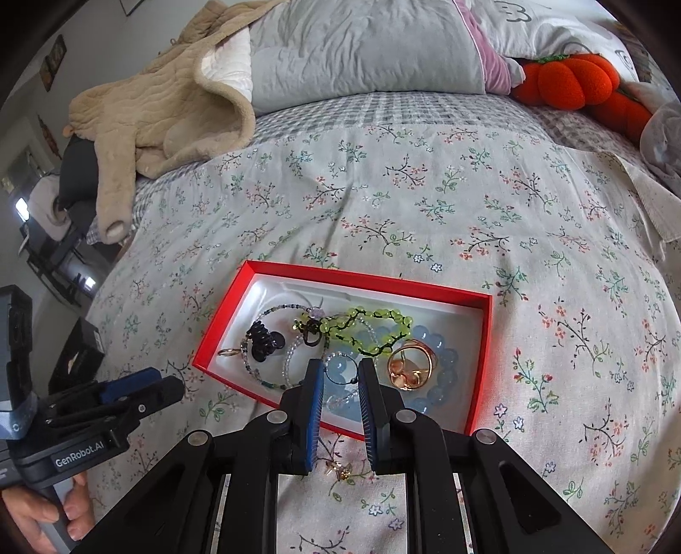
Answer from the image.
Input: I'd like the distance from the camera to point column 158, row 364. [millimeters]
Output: 233 mm.
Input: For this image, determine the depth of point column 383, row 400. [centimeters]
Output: 8.8 cm.
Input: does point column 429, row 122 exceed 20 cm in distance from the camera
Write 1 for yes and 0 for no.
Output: 1
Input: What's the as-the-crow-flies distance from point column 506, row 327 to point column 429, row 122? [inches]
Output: 12.7 in.
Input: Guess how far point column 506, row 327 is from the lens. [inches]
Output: 6.6 in.
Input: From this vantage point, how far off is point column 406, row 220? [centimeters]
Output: 26.0 cm.
